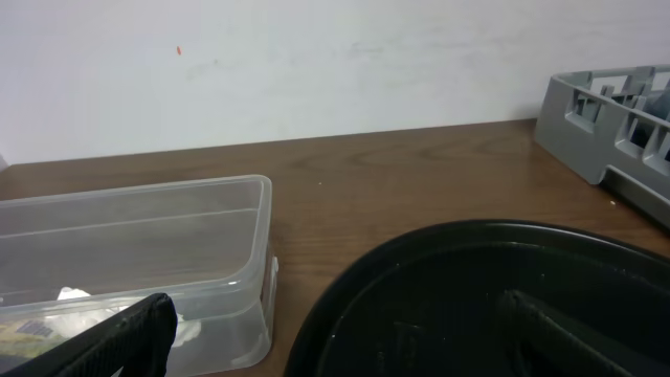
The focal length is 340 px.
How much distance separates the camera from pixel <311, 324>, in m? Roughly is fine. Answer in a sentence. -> Seen from the camera, pixel <311, 324> lies at a depth of 0.26 metres.
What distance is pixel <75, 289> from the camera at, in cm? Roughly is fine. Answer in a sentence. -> Pixel <75, 289> has a depth from the camera of 33 centimetres.
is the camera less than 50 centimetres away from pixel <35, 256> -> yes
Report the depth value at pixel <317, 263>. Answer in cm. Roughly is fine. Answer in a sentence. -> Pixel <317, 263> is at a depth of 34 centimetres.
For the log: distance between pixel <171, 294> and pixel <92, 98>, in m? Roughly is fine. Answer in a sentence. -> Pixel <92, 98> lies at a distance from pixel <171, 294> of about 0.53 metres.
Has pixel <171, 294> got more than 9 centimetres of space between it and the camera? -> yes
